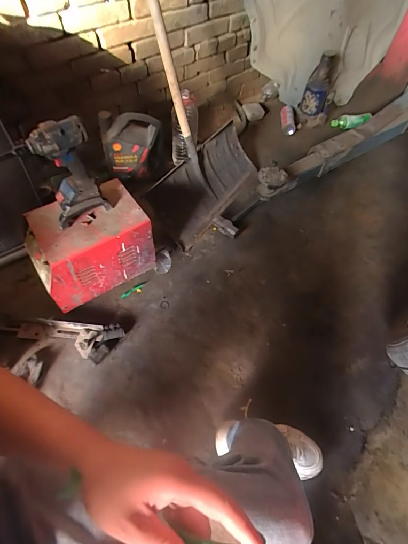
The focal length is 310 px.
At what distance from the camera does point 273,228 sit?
1.233m

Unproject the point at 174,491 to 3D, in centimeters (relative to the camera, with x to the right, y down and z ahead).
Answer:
(-2.2, 16.4, 23.5)

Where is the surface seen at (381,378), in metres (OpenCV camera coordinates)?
(0.534, 0.319, 0.946)

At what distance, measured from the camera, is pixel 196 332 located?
1.010 meters

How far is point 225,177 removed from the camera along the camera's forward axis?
128.9 centimetres

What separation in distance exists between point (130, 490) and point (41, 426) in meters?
0.112

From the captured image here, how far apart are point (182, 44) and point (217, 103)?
0.395 m

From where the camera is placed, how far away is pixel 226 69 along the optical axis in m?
1.471

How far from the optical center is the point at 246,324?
1031mm

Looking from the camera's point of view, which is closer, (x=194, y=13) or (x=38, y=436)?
(x=38, y=436)

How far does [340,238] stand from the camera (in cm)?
121.7

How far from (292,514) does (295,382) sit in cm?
57.3

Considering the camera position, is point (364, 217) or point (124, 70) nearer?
point (124, 70)

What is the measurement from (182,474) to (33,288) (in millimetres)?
983

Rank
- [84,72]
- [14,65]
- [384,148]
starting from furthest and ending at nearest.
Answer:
[384,148] → [84,72] → [14,65]

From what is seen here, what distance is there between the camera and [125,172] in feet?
4.085

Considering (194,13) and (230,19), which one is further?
(230,19)

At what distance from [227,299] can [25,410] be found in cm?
82.0

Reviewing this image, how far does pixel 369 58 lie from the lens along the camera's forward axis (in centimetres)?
177.7

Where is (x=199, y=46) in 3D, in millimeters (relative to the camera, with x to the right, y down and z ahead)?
(-18, -884, 1234)

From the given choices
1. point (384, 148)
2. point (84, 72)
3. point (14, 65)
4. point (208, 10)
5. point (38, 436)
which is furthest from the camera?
point (384, 148)

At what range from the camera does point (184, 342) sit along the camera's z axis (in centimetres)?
99.1

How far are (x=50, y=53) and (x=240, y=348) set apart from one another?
1.058m
